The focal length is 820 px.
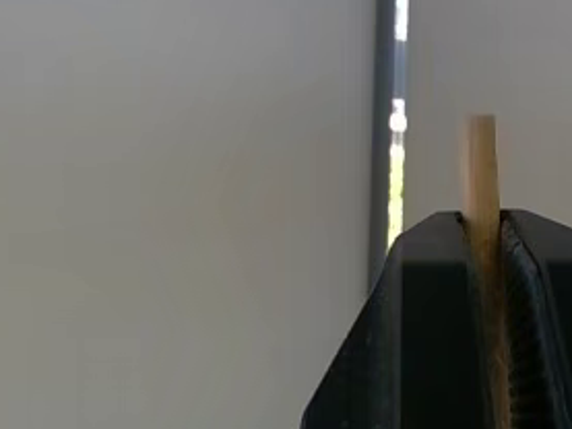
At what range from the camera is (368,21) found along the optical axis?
693mm

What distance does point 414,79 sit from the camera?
2.360ft

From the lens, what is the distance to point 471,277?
2.87 inches

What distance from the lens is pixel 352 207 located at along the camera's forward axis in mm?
710

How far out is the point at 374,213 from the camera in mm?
721

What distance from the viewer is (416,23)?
713 millimetres

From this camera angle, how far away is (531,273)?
7.5 centimetres
